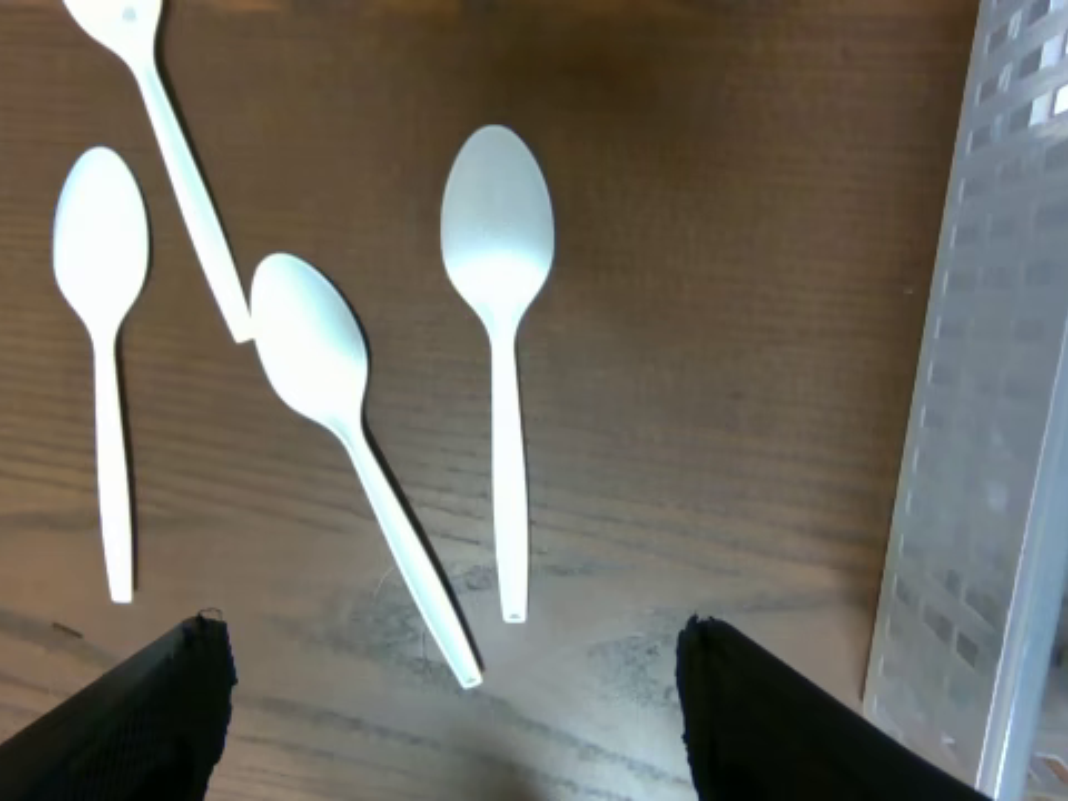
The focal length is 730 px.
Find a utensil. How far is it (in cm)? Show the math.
Position in the image: (497, 214)
Opposite edges: (497, 125), (497, 568)
Span in pixels = 568 − 125 = 443 px
Actual span ≈ 15.1 cm
Depth = focal length × actual span ÷ span in pixels = 730 × 15.1 ÷ 443 = 24.9 cm
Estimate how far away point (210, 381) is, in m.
0.264
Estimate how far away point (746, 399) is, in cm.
23.8
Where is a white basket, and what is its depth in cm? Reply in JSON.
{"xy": [1022, 541], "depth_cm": 15.2}
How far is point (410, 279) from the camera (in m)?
0.248
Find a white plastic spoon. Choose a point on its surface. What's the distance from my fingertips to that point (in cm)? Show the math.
Where the fingertips would meet: pixel (438, 657), depth ≈ 9.5 cm
White plastic spoon: pixel (101, 221), depth ≈ 26.0 cm
Forward = object depth − fingertip depth = 26.0 − 9.5 = 16.5 cm
Right of the fingertips ≈ -12.4 cm
Down from the fingertips ≈ -9.9 cm
Total distance = √(forward² + right² + down²) = √(16.5² + (-12.4)² + (-9.9)²) = 22.9 cm
